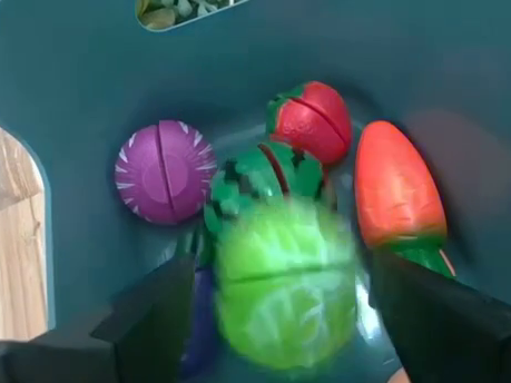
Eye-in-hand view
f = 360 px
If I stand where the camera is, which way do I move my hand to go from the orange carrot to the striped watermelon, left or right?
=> left
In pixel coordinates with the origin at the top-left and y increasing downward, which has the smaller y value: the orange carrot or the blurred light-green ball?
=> the orange carrot
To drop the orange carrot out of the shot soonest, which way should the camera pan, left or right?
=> left
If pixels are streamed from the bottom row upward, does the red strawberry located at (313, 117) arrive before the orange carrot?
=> no
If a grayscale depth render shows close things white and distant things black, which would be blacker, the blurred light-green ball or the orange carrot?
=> the orange carrot
